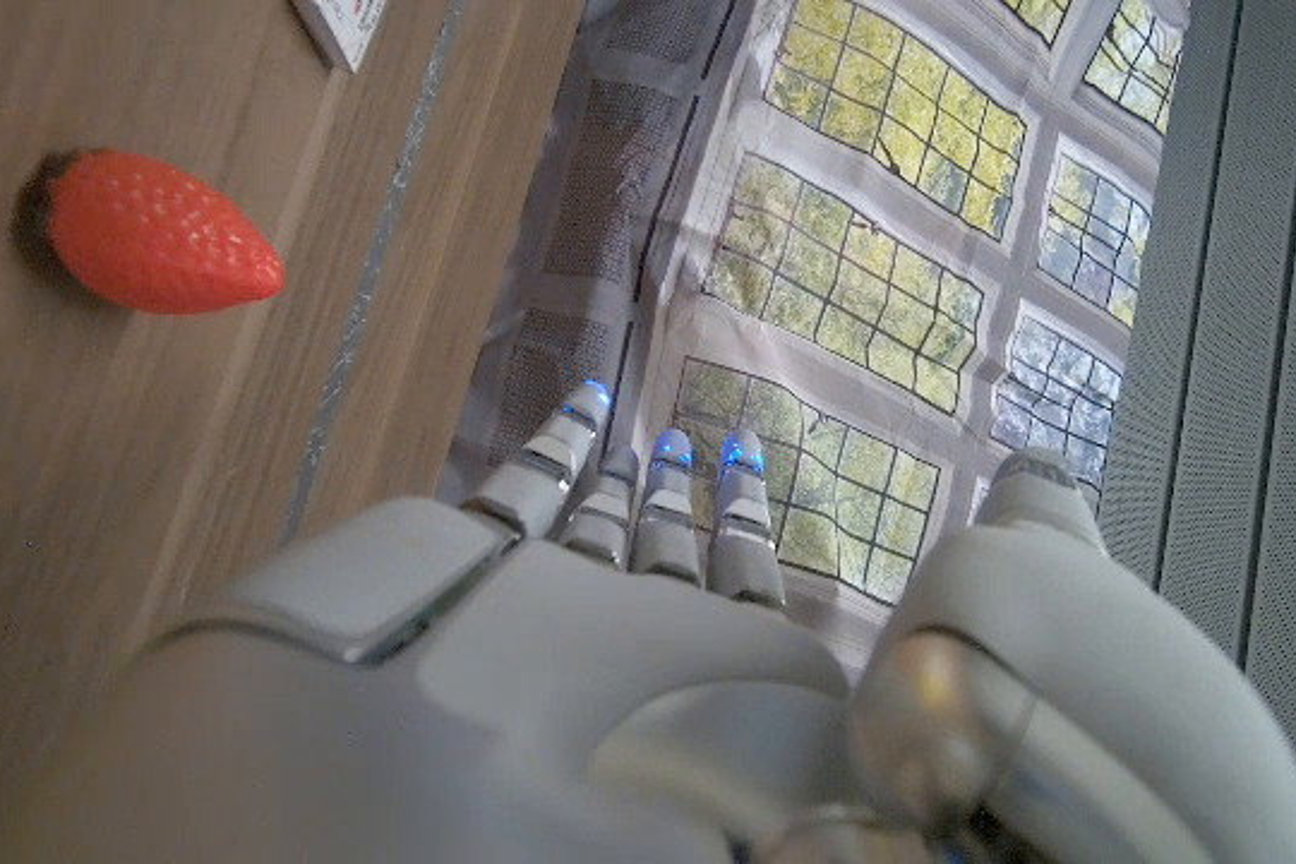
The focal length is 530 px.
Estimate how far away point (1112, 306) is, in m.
0.750
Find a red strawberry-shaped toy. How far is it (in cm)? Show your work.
Position in the image: (159, 234)
Edges: (119, 306), (185, 172)
Size in pixels = √((185 - 119)² + (306 - 172)²) = 149 px
True size ≈ 4.1 cm
Depth = focal length · true size / size in pixels = 530 · 4.1 / 149 = 14.6 cm
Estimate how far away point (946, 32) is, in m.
0.670
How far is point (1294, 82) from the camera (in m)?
1.289
